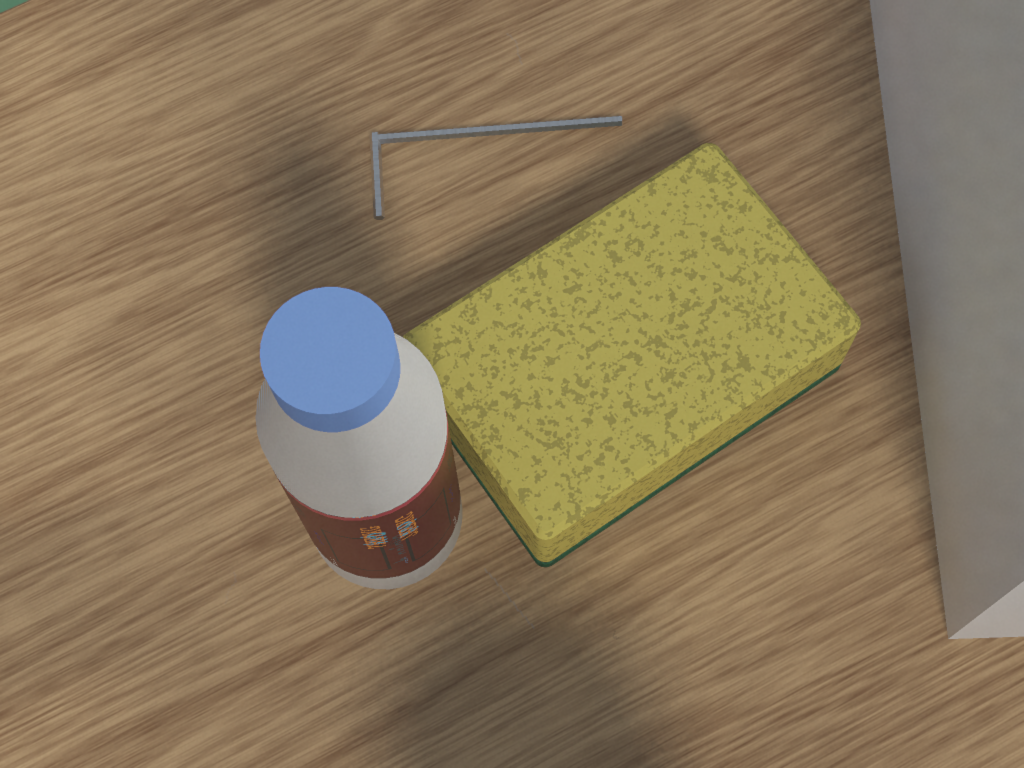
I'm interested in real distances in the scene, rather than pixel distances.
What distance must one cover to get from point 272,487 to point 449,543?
59 millimetres

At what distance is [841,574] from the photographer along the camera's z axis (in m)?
0.475

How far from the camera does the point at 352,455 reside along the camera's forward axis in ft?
1.214

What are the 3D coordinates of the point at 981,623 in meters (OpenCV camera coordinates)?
(0.131, 0.067, 0.446)

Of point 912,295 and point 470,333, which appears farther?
point 912,295

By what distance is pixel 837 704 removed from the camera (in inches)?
18.20

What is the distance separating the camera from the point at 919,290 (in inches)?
19.19

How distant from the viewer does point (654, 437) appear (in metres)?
0.452

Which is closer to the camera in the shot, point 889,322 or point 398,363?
point 398,363

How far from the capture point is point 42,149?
1.731ft

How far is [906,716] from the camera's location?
461mm

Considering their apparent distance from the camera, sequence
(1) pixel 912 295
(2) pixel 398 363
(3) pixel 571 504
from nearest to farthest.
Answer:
(2) pixel 398 363 < (3) pixel 571 504 < (1) pixel 912 295

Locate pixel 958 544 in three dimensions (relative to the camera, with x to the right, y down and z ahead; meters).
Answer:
(0.127, 0.046, 0.453)

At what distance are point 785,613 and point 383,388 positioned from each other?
0.578 ft

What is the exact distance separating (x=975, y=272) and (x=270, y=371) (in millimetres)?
195

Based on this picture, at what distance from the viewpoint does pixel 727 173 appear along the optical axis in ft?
1.571

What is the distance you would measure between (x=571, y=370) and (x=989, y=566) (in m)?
0.126
